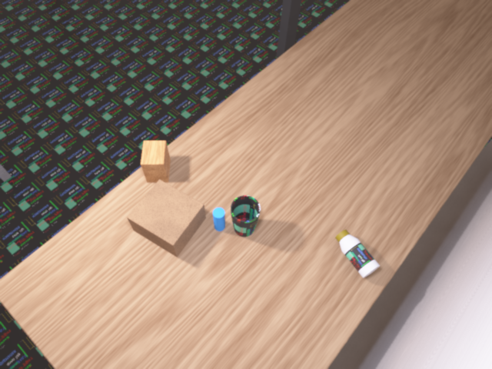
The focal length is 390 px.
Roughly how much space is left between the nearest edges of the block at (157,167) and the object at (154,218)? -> 3.2 centimeters.
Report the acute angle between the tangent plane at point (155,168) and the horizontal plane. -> 90 degrees.
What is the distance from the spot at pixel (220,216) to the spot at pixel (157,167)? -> 18.5 centimeters.
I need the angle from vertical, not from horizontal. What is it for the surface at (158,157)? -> 90 degrees.
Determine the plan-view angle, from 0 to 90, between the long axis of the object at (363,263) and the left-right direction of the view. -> 58 degrees.
